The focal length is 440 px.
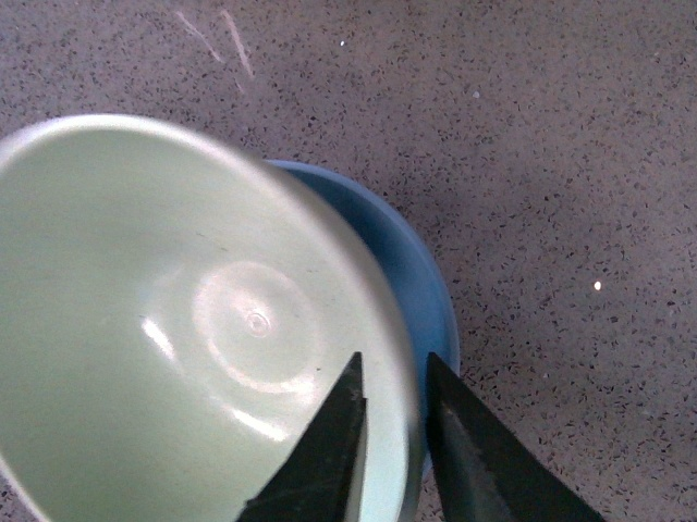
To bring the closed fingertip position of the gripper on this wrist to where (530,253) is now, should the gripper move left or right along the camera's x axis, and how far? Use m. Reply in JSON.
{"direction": "right", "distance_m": 0.076}

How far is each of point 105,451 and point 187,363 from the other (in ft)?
0.124

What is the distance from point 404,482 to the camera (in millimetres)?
91

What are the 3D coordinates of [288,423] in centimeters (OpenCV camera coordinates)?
(-2.2, 5.6, 15.4)

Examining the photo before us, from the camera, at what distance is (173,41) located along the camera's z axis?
0.768ft

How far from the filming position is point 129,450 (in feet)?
0.483

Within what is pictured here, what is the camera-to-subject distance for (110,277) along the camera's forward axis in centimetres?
14.5

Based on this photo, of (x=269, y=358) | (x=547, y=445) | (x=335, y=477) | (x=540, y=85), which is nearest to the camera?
(x=335, y=477)

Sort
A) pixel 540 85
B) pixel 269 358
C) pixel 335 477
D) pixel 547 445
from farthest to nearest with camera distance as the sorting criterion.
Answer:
1. pixel 540 85
2. pixel 547 445
3. pixel 269 358
4. pixel 335 477

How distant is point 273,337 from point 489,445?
95mm

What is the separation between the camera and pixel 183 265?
0.485 ft

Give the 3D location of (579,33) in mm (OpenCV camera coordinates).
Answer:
(114, -115, 212)

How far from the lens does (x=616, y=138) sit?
0.202 metres

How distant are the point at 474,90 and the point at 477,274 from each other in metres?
0.091

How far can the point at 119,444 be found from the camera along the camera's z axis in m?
0.147

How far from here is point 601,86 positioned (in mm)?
206

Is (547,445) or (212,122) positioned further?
(212,122)

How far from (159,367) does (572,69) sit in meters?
0.228

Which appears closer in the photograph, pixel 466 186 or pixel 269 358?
pixel 269 358

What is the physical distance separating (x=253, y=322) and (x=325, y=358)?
1.11 inches

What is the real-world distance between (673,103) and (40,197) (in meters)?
0.256

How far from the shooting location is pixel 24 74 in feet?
0.791

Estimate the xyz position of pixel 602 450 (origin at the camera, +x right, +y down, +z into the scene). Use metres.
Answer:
(0.109, 0.079, 0.184)

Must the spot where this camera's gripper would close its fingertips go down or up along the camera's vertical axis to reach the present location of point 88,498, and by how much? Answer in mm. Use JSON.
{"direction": "down", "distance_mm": 51}

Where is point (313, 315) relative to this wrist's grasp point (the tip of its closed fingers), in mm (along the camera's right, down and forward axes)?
(-20, -6, 43)

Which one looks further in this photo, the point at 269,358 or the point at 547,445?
the point at 547,445

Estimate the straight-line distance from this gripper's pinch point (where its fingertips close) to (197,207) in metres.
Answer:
0.071
